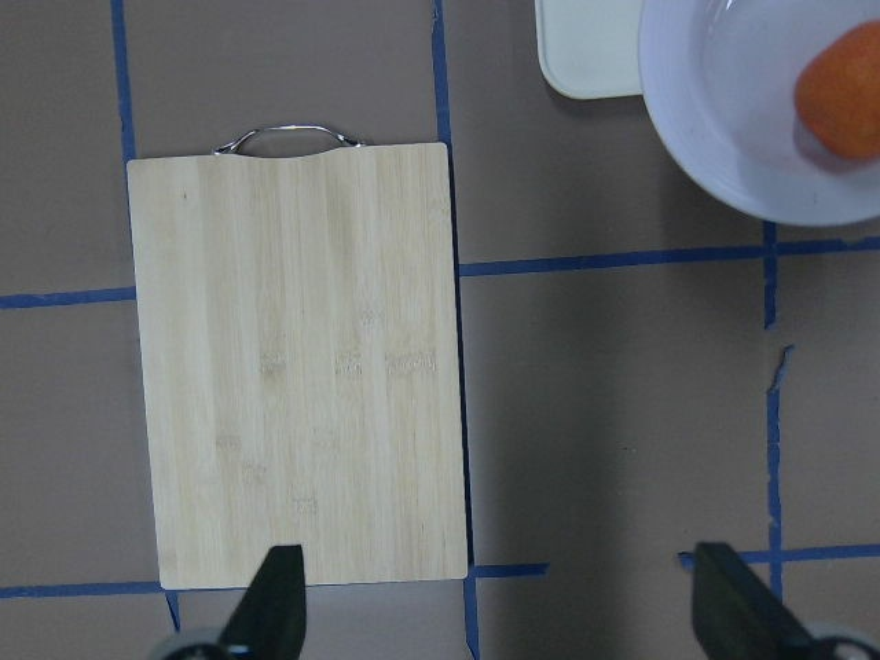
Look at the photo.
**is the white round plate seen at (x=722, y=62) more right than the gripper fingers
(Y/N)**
Y

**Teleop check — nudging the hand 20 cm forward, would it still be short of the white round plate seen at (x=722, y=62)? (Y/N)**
Y

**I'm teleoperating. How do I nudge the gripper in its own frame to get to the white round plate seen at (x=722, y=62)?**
15.8 cm right / 19.6 cm up / 25.8 cm forward

